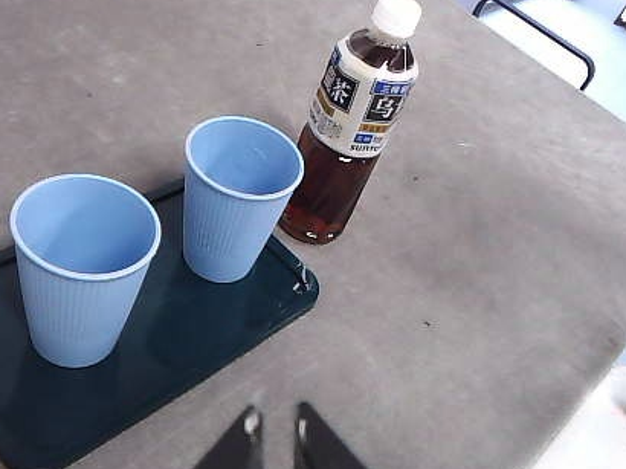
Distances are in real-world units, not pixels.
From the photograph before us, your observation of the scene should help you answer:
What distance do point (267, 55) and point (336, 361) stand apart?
1.350 feet

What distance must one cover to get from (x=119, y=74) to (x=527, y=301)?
45.0cm

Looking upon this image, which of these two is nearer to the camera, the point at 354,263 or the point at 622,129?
the point at 354,263

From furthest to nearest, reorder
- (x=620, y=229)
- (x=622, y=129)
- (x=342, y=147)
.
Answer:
(x=622, y=129), (x=620, y=229), (x=342, y=147)

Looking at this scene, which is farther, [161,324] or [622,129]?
[622,129]

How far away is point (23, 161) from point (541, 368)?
1.533 ft

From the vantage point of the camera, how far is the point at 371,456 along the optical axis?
483mm

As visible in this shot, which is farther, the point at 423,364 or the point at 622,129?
the point at 622,129

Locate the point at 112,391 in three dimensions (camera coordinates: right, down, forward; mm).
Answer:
(-133, 104, 449)

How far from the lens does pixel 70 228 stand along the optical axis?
0.438 metres

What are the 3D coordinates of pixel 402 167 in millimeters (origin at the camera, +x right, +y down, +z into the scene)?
(93, -70, 730)

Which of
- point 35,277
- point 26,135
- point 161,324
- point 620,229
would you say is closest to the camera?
point 35,277

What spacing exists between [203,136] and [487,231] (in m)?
0.333

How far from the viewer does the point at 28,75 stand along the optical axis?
646 millimetres

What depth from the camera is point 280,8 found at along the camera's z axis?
882 mm

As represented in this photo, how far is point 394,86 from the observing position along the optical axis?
0.495 metres

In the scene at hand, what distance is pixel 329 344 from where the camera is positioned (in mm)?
538

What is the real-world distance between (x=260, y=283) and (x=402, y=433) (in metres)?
0.159

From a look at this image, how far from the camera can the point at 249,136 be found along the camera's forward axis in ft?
1.679

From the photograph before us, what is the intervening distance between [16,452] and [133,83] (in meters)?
0.401

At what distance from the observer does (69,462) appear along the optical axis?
1.339 ft

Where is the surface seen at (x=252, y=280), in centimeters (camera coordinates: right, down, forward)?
(-4.8, 3.7, 55.3)

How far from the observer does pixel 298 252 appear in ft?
1.960
